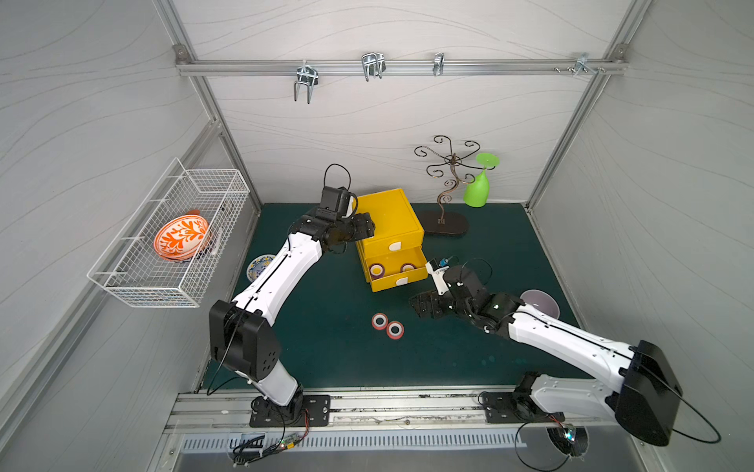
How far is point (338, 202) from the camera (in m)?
0.640
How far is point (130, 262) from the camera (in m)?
0.603
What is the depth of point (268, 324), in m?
0.436
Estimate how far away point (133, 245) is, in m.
0.609
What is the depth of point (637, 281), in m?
0.757
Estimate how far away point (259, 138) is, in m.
1.015
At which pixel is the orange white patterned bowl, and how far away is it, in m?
(181, 238), 0.683 m
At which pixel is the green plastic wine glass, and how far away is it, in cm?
(476, 193), 97.5 cm
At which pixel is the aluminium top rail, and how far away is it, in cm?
(615, 68), 80.6 cm
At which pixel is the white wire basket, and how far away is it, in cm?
(171, 249), 65.7 cm
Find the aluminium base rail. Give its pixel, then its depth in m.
(351, 412), 0.761 m
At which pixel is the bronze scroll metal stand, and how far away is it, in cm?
(440, 221), 115.4 cm
